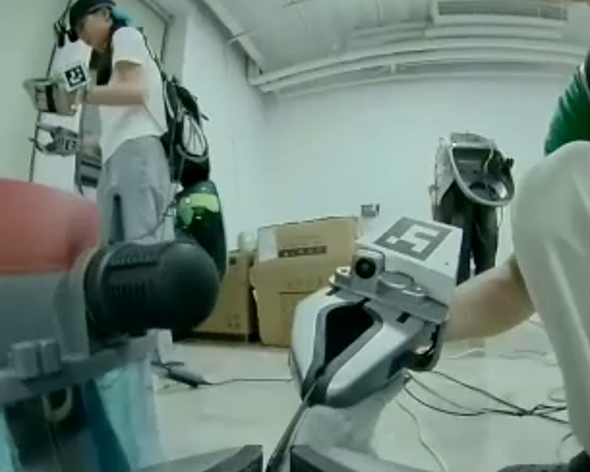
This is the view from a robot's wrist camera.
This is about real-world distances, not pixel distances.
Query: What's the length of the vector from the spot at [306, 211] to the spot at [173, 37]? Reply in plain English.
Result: Measured point to point, the spot at [306, 211] and the spot at [173, 37] are 2.00m apart.
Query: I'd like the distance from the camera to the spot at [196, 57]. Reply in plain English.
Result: By my estimate, the spot at [196, 57] is 2.21m from the camera.
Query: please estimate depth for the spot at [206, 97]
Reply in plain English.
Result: In camera coordinates, the spot at [206, 97] has a depth of 2.30m.
